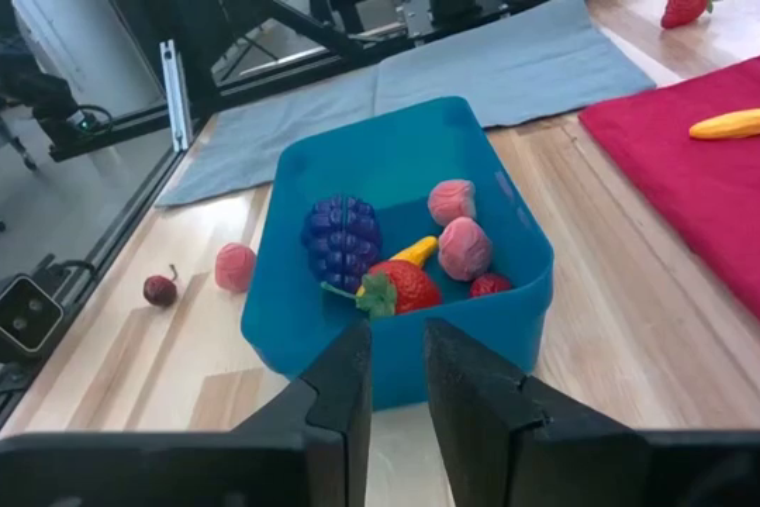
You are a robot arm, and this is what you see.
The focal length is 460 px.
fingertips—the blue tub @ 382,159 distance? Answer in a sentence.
From the fingertips, the distance to the blue tub comes to 9.0 inches.
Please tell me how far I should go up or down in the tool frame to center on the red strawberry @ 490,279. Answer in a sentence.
The TCP, moving up or down in the gripper frame to center on the red strawberry @ 490,279, needs to go 1.4 inches down.
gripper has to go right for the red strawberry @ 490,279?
yes
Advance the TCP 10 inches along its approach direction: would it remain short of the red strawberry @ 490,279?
no
